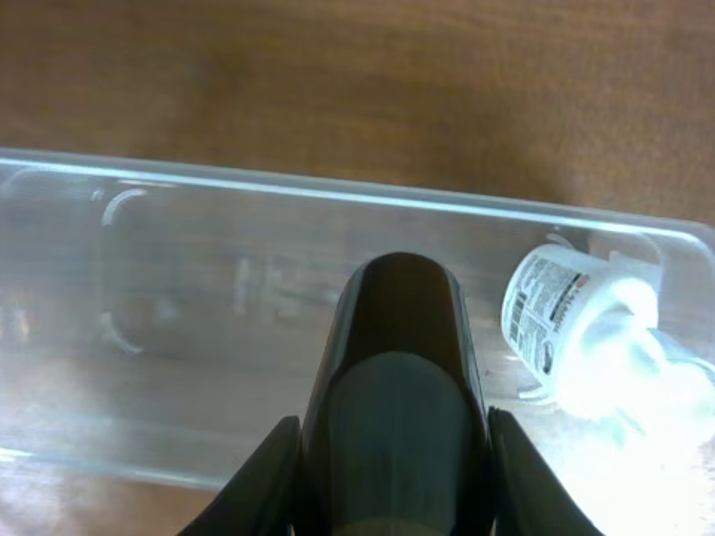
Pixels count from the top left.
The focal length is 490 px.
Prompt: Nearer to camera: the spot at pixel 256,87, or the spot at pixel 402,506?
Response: the spot at pixel 402,506

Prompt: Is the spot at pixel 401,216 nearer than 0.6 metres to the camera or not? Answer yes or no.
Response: yes

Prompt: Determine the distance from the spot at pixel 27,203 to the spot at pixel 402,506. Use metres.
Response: 0.318 metres

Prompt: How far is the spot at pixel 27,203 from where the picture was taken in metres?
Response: 0.296 metres

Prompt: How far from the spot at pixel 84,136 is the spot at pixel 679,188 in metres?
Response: 0.347 metres

